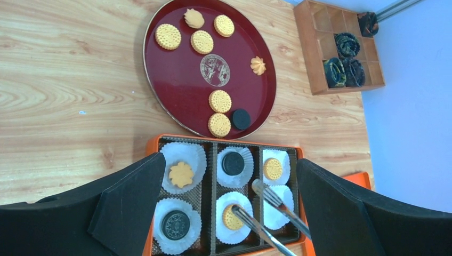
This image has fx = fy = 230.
If someone wants to set a spoon beside the black cookie at pixel <175, 226> on the same side as the gripper, which side, right or left, in the camera's view should they use?

right

Using top-left origin pixel coordinates, which of the tan cookie at pixel <201, 40> or the golden cookie at pixel <218, 125> has the minimum vertical coordinate?

the tan cookie

Looking from the bottom of the picture upward, is the golden cookie at pixel <218, 125> seen earlier than the black cookie at pixel <175, 226>?

no

